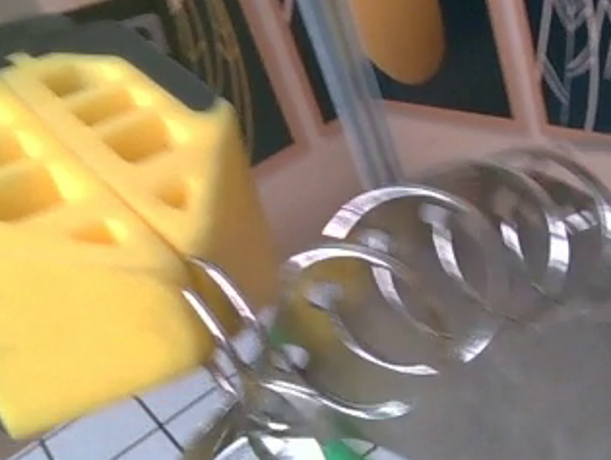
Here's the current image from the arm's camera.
Q: Pixel <437, 101> is it farther from camera than pixel <90, 222>? Answer in JSON.
A: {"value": true}
Q: Pixel <181, 272> is it farther from camera than pixel <435, 39>? Answer in JSON.
A: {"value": false}
Q: How far from the camera would you say pixel <66, 356> is (centimetres)? Answer in JSON.
A: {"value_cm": 10.1}
